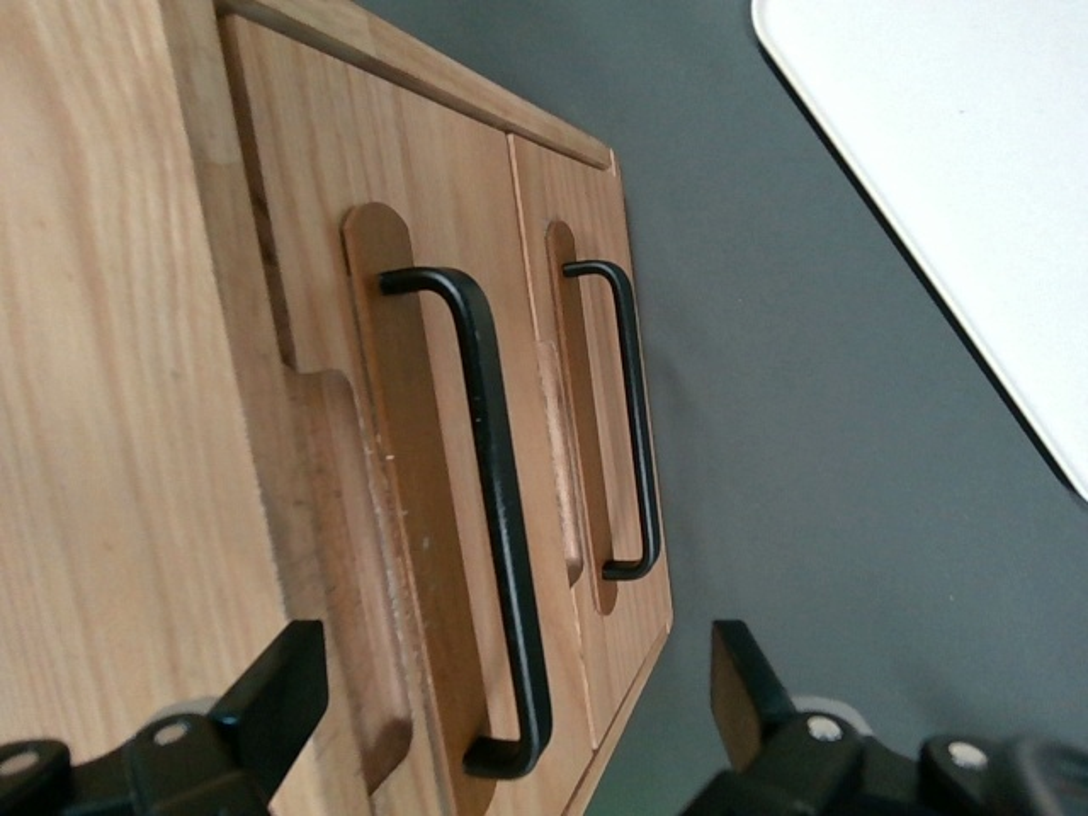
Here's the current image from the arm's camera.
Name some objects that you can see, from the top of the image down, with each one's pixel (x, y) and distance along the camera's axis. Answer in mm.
1. white board: [964, 121], 360 mm
2. wooden cabinet: [221, 429], 155 mm

